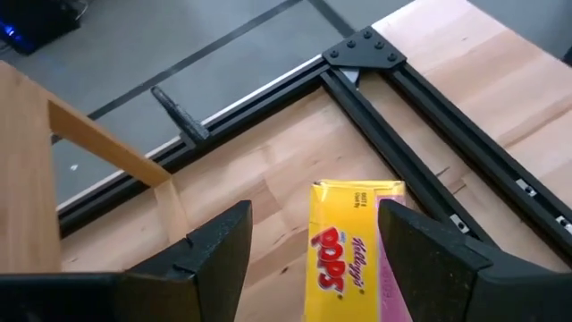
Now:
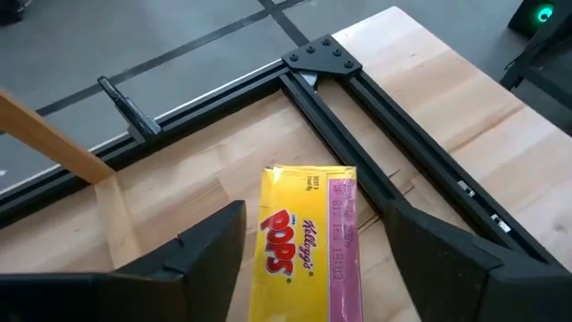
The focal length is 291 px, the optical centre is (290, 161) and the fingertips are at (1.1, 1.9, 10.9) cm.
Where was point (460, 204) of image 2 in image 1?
[520, 205]
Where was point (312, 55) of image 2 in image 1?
[353, 50]
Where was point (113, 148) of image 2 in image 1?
[168, 153]
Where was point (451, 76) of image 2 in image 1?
[510, 60]
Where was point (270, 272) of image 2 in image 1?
[322, 288]
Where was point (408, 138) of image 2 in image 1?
[458, 133]
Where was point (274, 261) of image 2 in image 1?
[326, 278]
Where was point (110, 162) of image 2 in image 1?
[166, 166]
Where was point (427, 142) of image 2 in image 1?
[479, 137]
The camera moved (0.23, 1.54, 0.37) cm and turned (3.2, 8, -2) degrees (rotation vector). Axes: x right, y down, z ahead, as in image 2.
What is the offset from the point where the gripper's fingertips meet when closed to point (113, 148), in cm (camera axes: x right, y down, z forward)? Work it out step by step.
Match in image 1: (168, 153)
Lens distortion: small
Corrected for the turn = (168, 153) rotated by (-3.2, -8, 2) degrees = (117, 164)
Shift in y = 164 - 148 = 16 px
Pixels from centre = 164 - 161 = 3 px
Depth = (focal length · move down - pixels from centre · move ahead) / shift = (291 · 1.54 - 3 · 0.37) / 16 = (448.14 - 1.11) / 16 = 447.03 / 16 = 27.9 cm
Right of the camera ≈ -17.2 cm
Down from the camera ≈ -1.2 cm
From the fingertips = (right, down, depth) - fingertips = (-17.2, -1.2, 27.9) - (1.1, 1.9, 10.9) = (-18.3, -3.1, 17.0) cm
Between the fingers? no
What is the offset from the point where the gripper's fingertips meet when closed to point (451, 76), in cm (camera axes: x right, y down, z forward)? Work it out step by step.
Match in image 1: (510, 60)
Lens distortion: small
Corrected for the turn = (510, 60) rotated by (-3.2, -8, 2) degrees = (452, 92)
Shift in y = 92 - 76 = 16 px
Pixels from centre = 92 - 161 = -69 px
Depth = (focal length · move down - pixels from centre · move ahead) / shift = (291 · 1.54 - (-69) · 0.37) / 16 = (448.14 - (-25.53)) / 16 = 473.67 / 16 = 29.6 cm
Right of the camera ≈ 16.6 cm
Down from the camera ≈ -8.7 cm
From the fingertips = (right, down, depth) - fingertips = (16.6, -8.7, 29.6) - (1.1, 1.9, 10.9) = (15.5, -10.6, 18.7) cm
Between the fingers? no
